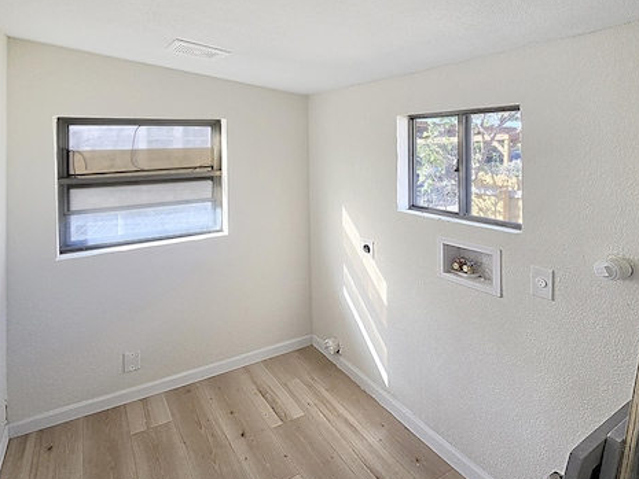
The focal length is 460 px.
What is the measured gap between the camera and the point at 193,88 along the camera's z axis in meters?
3.21

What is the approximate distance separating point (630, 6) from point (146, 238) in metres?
2.94

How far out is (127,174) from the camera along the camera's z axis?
317 cm

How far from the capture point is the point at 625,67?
1.49m

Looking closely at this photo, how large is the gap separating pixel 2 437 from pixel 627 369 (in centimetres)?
307

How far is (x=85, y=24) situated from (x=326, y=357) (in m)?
2.68

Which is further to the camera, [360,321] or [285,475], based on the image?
[360,321]

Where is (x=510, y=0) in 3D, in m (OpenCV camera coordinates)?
(0.60, -0.75, 1.42)

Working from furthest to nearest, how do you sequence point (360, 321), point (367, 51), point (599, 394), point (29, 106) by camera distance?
1. point (360, 321)
2. point (29, 106)
3. point (367, 51)
4. point (599, 394)

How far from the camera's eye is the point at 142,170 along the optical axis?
3234mm

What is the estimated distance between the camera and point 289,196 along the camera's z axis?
3694 mm

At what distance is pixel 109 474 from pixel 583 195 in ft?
8.60

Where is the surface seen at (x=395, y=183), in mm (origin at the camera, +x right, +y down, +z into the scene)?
(449, -332, 2716)

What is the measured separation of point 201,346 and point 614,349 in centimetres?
268

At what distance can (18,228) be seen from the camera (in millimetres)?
2751

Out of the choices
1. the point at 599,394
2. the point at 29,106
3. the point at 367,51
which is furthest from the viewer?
the point at 29,106

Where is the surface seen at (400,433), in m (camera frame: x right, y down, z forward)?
(0.48, 1.14, 2.71)

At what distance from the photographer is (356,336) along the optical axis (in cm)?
329

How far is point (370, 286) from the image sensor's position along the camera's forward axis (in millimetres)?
3076

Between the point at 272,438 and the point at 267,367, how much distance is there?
891 mm

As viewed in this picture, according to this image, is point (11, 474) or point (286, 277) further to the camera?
point (286, 277)

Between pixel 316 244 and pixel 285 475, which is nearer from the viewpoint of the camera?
pixel 285 475

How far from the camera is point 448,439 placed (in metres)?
2.44
